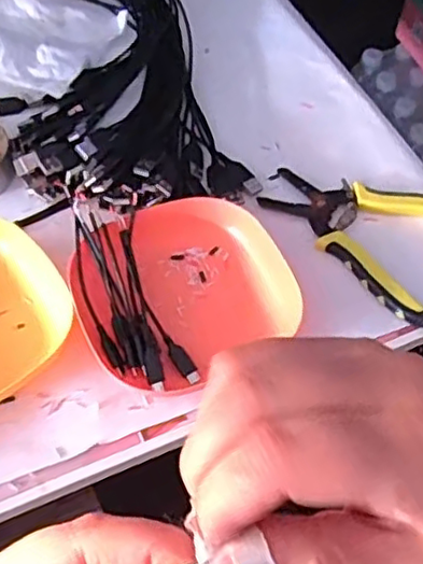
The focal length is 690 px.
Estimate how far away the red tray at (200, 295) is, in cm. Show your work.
Opposite edges: (88, 343), (274, 240)
True span ≈ 14.3 cm
Apparent span = √((274 − 88)² + (343 − 240)²) = 213 px
Distance = focal length × true span ÷ apparent span = 690 × 14.3 ÷ 213 = 46.3 cm
